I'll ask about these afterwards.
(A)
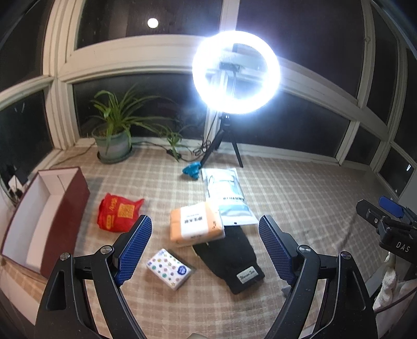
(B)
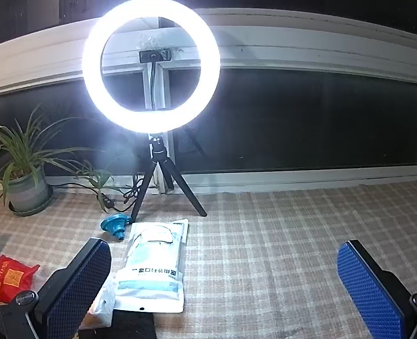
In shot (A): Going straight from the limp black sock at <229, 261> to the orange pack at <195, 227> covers 4 in.
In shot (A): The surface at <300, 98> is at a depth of 23 in.
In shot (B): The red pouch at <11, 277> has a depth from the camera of 14 in.
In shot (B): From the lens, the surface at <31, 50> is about 21 in away.
